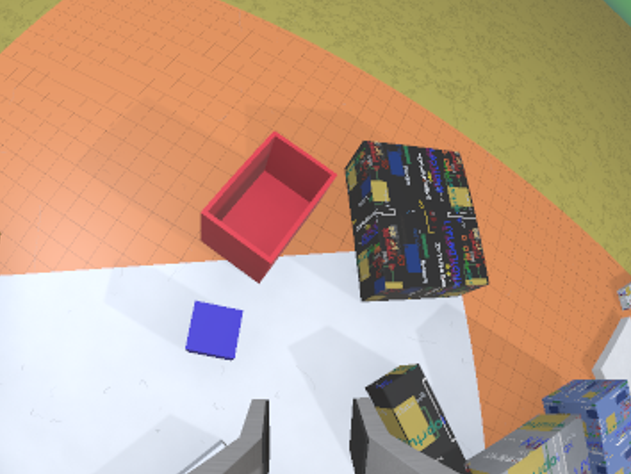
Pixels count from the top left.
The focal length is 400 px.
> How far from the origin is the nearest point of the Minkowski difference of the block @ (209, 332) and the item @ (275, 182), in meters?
0.031
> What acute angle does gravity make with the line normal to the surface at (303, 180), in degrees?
90
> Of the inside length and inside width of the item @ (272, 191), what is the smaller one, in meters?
0.050
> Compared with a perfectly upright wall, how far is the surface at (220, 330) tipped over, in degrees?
90
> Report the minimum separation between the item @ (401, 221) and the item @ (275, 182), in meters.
0.029
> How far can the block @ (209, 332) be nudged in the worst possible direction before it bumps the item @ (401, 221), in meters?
0.099
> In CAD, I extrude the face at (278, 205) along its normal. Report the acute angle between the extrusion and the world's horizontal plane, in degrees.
90
